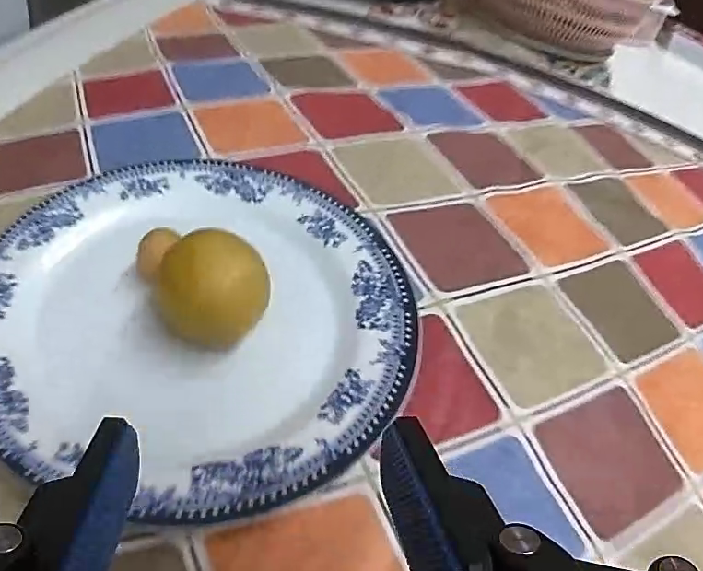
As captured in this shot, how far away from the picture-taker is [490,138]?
42.4cm

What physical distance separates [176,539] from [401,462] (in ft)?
0.409

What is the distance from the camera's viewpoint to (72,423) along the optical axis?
0.676 feet

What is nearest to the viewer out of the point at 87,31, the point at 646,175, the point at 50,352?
the point at 50,352

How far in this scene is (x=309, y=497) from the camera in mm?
210

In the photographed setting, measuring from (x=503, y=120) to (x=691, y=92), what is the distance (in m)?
0.408

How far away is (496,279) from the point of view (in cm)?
31.4

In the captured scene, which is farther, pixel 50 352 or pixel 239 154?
pixel 239 154

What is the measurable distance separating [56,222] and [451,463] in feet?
0.767

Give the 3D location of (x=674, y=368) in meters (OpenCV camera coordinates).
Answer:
(0.189, 0.047, 0.289)

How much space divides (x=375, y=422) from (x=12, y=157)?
0.293 metres

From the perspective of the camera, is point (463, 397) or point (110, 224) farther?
point (110, 224)

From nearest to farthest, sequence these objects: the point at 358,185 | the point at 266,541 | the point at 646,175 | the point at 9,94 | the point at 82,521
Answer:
the point at 82,521, the point at 266,541, the point at 358,185, the point at 9,94, the point at 646,175

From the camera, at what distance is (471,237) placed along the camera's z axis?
33.5cm

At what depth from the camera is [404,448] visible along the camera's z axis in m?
0.107

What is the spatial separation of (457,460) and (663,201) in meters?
0.313

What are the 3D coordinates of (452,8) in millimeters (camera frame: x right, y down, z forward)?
(139, -347, 656)

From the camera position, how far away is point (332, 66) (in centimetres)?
47.3

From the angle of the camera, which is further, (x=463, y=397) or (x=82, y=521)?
(x=463, y=397)

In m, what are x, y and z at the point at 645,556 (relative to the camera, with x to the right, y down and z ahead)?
(0.137, 0.119, 0.210)

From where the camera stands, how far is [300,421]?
22.5 centimetres

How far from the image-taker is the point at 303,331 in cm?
26.2

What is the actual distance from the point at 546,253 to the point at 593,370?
0.086m
